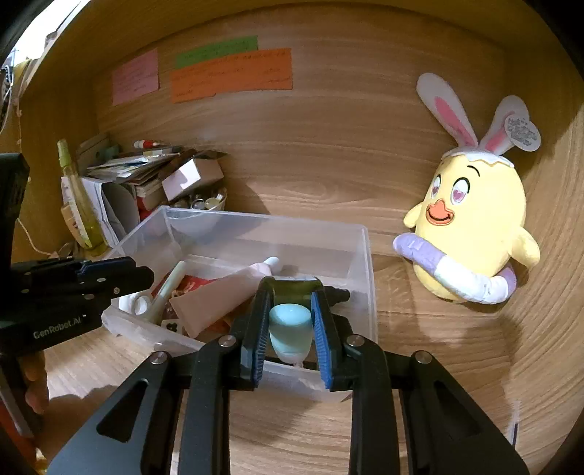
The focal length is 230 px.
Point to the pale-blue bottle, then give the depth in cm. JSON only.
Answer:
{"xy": [289, 325], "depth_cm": 10.0}

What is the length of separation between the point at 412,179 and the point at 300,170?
169mm

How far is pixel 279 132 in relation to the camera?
11.70 inches

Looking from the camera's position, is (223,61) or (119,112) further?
(119,112)

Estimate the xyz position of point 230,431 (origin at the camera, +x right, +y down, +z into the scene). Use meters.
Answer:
(-0.046, 0.150, 0.128)

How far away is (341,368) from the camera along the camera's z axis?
0.213 feet

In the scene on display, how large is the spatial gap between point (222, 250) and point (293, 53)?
0.935 ft

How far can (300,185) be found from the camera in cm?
33.7

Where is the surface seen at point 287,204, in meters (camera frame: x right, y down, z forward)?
(0.000, -0.061, 0.361)

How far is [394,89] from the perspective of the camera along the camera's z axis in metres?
0.22

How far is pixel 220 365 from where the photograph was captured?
0.204 feet

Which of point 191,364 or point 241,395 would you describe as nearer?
point 191,364

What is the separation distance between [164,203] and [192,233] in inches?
3.84

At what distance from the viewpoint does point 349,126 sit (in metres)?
0.27

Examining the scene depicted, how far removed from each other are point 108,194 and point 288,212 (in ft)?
0.94

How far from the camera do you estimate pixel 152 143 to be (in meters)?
0.33

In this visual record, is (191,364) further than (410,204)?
No

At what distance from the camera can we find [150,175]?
0.28 m
